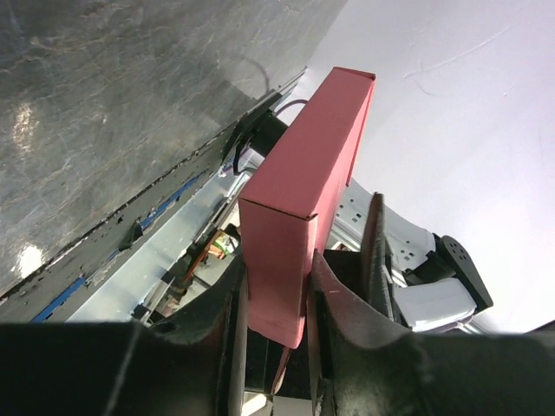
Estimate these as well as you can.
How far apart sideways are the gripper tips and the box at (290,199), and in what direction, in centimeters?
0.4 cm right
